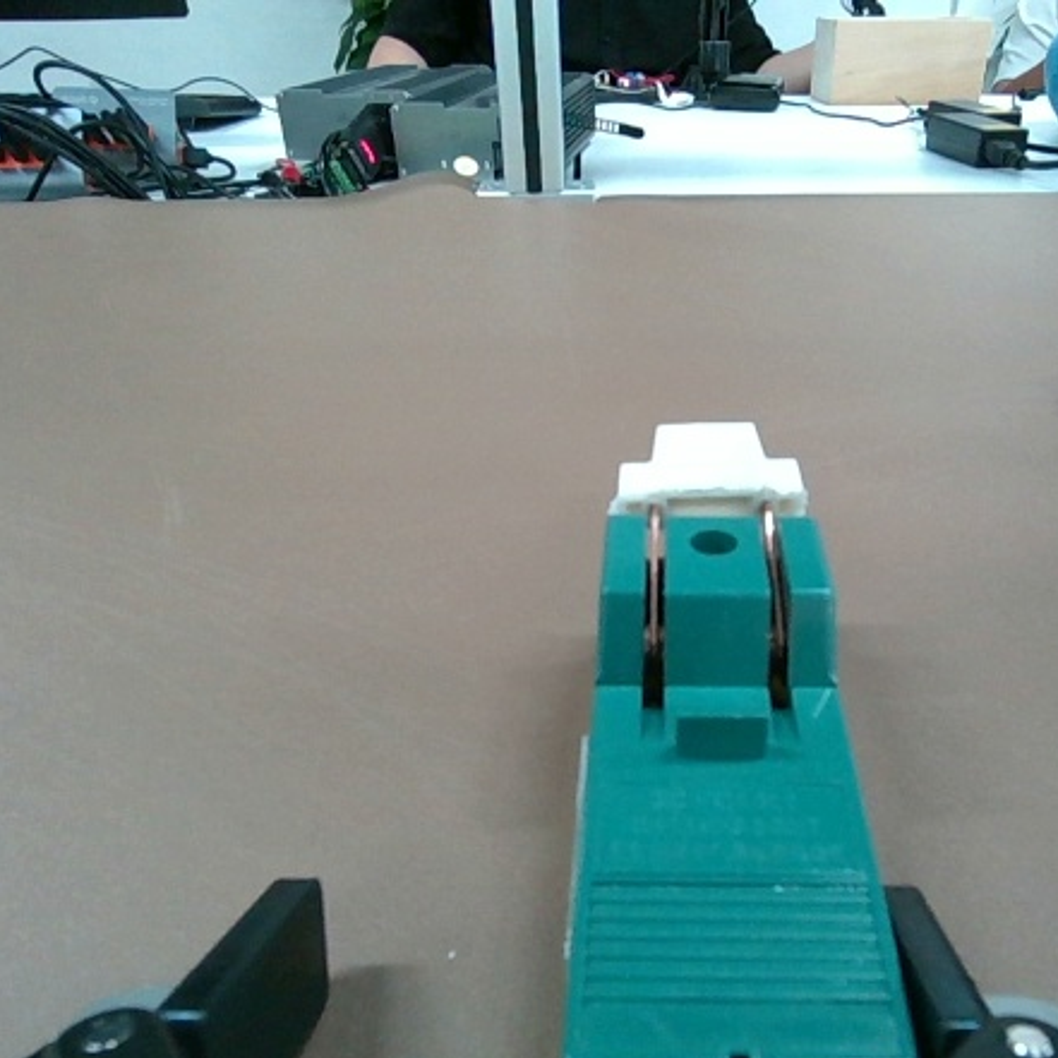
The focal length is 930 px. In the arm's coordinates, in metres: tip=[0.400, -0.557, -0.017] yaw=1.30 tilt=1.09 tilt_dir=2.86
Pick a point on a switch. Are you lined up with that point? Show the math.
Switch: at (718, 891)
Going straight down, the gripper lands at: (596, 937)
Gap right in the picture ≈ 0.019 m
Gap up in the picture ≈ -0.020 m (measured parallel to the ground, though from here the point appears above the landing spot)
Picture right, in the arm's axes = (cos(yaw), sin(yaw)) = (cos(1.30), sin(1.30)) = (0.267, 0.964)
Picture up, in the arm's axes = (-sin(yaw), cos(yaw)) = (-0.964, 0.267)
Move = gap right × picture right + gap up × picture up = 0.019 × (0.267, 0.964) + (-0.020) × (-0.964, 0.267) = (0.024, 0.013) m
New position = tip + move = (0.400, -0.557) + (0.024, 0.013) = (0.424, -0.544) m
Length of the move = √(0.024² + 0.013²) = 0.027 m
Lined up (within 0.02 m)? 0.027 ≥ 0.02, so no
